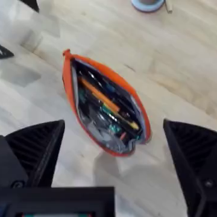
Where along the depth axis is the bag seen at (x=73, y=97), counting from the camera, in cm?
Depth: 37.5 centimeters.

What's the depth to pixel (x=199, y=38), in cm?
Its depth is about 48.4 centimeters.

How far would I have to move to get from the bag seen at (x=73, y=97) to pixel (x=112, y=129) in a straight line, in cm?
Looks like 10.5 centimeters.

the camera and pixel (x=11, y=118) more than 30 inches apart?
no

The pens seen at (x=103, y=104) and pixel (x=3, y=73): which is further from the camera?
Pixel (x=3, y=73) is the more distant one.

